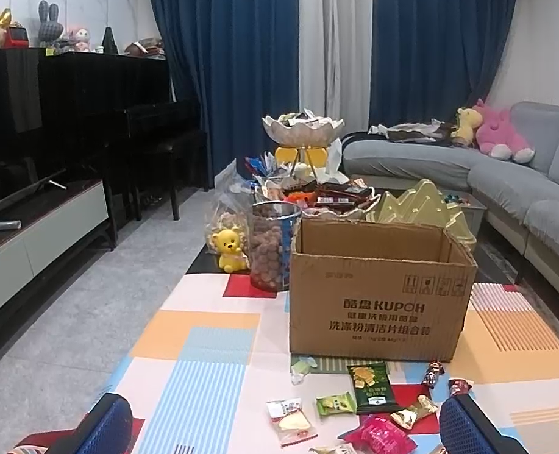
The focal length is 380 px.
I want the one farther from the camera, the spot at (503, 88) or the spot at (405, 197). Use a full sentence. Of the spot at (503, 88) and the spot at (405, 197), the camera is farther from the spot at (503, 88).
I want the one farther from the camera, the spot at (121, 161) or the spot at (139, 296). Use a full sentence. Of the spot at (121, 161) and the spot at (139, 296), the camera is farther from the spot at (121, 161).
I want the one farther from the camera, the spot at (420, 100) or the spot at (103, 230). Use a full sentence. Of the spot at (420, 100) and the spot at (103, 230), the camera is farther from the spot at (420, 100).
